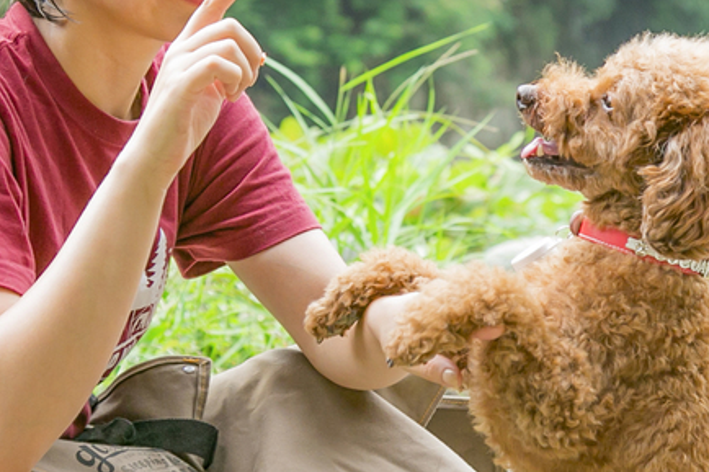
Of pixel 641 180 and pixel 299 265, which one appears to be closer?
pixel 641 180

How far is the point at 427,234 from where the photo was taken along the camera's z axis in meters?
3.59

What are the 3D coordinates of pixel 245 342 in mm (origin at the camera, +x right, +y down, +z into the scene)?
(-269, 260, 2996)

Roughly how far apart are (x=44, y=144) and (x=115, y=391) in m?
0.43

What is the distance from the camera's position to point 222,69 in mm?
1348

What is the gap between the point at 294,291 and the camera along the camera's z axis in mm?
1891

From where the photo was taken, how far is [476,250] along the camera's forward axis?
3.90 meters

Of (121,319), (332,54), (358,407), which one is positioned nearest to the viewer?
(121,319)

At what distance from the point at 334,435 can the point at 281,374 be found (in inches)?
5.9

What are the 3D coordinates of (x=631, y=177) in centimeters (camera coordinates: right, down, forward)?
(36, -8, 159)

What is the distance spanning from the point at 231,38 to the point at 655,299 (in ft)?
2.11

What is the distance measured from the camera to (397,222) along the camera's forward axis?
332 cm

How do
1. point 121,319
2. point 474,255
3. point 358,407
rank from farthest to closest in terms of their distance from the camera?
point 474,255 > point 358,407 > point 121,319

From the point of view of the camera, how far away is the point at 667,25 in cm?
2002

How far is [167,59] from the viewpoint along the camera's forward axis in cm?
139

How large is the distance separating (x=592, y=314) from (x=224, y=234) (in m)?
0.61

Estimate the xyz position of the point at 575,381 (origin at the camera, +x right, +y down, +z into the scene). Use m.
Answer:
(0.27, 0.18, 1.53)

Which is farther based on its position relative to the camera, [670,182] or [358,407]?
[358,407]

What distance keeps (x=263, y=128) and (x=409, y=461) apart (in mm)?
615

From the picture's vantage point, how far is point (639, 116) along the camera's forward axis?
1555 millimetres

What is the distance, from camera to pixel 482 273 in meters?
1.54

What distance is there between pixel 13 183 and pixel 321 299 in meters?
0.44
